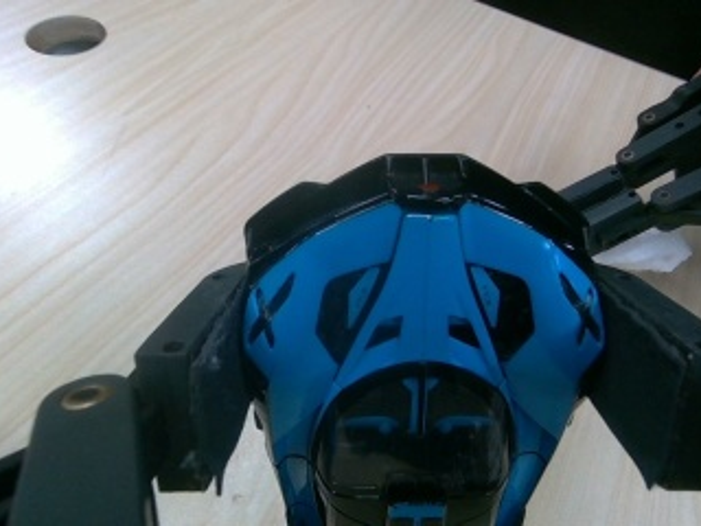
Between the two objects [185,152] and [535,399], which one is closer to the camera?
[535,399]

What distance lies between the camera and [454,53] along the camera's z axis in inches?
14.09

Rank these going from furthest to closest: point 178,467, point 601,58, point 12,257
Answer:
1. point 601,58
2. point 12,257
3. point 178,467

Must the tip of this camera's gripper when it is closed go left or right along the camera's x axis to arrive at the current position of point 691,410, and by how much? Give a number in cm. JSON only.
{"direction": "right", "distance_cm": 3.3}

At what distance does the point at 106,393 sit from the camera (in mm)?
66

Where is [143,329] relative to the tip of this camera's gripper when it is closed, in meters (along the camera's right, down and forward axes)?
(-0.104, 0.022, 0.098)

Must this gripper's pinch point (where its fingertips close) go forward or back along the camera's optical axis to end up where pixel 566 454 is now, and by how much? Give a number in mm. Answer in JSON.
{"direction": "forward", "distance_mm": 80}

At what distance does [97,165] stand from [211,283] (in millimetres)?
216

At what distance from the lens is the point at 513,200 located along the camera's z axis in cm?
7.6

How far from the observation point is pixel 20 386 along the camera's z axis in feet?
0.634

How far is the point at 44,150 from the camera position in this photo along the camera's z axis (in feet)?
0.877

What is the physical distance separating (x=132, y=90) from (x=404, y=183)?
28.5 cm

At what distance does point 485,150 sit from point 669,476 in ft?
0.832

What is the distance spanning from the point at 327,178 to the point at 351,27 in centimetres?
16.5

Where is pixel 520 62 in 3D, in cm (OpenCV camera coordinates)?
(13.1, -15.5, 35.9)

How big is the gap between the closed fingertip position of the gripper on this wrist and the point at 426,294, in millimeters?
40

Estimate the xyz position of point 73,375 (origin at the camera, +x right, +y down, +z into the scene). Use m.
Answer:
(-0.112, 0.046, 0.197)

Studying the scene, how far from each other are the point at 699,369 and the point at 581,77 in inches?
14.01

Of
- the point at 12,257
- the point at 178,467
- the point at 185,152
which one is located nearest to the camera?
the point at 178,467

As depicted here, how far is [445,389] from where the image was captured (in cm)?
7.4

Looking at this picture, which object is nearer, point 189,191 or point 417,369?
point 417,369

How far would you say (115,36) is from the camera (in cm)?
33.4

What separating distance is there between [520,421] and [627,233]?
0.155 metres

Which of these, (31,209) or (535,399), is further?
(31,209)

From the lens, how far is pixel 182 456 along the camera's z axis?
0.229ft

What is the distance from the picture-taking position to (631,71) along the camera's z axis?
368 mm

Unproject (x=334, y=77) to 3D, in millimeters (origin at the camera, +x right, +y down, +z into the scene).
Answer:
(-11, -127, 327)
